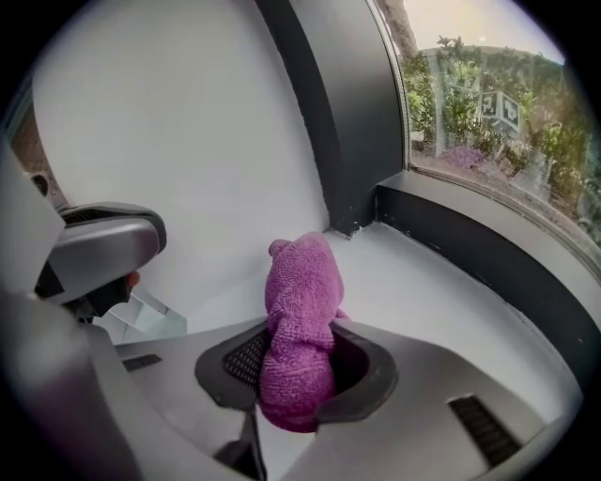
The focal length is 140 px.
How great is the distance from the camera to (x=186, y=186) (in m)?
0.101

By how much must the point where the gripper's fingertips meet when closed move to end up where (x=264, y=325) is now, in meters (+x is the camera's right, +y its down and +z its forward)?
(-0.016, -0.001, -0.023)

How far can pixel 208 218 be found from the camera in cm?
12.4

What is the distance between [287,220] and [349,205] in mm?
73

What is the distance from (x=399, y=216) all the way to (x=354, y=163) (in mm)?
79

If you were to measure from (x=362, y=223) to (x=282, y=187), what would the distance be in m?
0.105

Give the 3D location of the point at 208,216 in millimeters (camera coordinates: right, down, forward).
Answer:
(-89, -28, 124)

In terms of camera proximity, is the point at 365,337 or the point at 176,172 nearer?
the point at 365,337

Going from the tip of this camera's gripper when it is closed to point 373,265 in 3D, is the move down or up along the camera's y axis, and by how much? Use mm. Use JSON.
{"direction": "up", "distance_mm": 32}

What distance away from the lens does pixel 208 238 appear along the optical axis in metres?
0.132

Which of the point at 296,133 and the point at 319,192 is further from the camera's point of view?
the point at 319,192

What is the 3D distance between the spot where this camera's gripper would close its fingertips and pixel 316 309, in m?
0.043

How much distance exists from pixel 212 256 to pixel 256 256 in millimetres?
52

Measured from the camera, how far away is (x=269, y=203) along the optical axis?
5.83 inches

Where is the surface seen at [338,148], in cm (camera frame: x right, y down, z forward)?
(3.3, -8.4, 10.7)

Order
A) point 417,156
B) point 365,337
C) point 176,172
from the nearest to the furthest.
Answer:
point 365,337 < point 176,172 < point 417,156

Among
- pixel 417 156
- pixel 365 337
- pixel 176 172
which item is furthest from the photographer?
pixel 417 156

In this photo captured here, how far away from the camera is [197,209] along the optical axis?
0.115 metres

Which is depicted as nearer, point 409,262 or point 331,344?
point 331,344

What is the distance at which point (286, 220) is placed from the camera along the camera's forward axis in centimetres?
16.9

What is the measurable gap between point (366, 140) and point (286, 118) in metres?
0.081

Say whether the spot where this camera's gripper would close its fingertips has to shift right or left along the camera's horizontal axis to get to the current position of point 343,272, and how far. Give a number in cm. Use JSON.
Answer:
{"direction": "right", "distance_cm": 5.2}

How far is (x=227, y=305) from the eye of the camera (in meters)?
0.160

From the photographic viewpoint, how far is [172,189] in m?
0.096

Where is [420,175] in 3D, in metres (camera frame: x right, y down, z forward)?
(0.151, -0.089, 0.137)

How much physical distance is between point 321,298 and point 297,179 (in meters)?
0.126

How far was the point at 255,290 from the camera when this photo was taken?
0.165m
